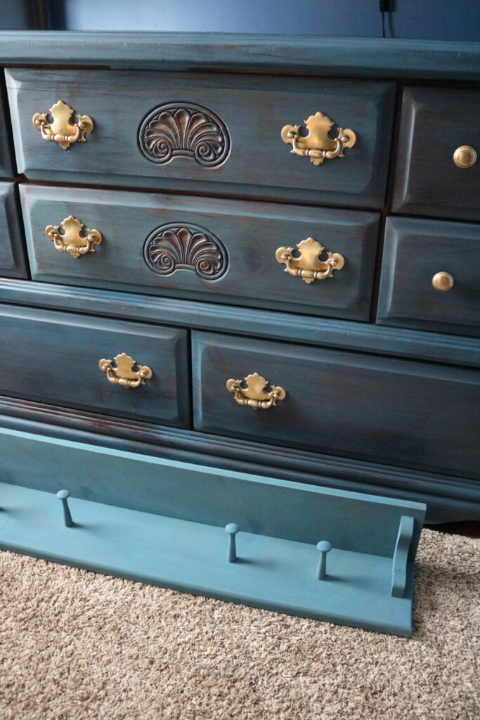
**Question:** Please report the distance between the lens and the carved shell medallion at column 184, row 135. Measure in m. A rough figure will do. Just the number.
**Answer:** 1.5

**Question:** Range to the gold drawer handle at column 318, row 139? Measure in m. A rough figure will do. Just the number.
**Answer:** 1.5

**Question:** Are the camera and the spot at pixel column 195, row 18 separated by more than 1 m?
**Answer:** yes

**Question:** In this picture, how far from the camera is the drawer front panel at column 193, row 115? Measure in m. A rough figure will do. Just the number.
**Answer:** 1.5

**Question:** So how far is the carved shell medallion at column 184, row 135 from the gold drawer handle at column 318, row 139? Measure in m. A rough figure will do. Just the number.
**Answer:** 0.2

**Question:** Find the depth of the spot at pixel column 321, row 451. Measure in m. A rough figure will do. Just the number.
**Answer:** 1.7

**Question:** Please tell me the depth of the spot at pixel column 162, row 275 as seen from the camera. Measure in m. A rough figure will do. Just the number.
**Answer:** 1.6

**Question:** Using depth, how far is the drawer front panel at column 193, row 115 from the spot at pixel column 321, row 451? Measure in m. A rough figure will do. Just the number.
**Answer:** 0.6

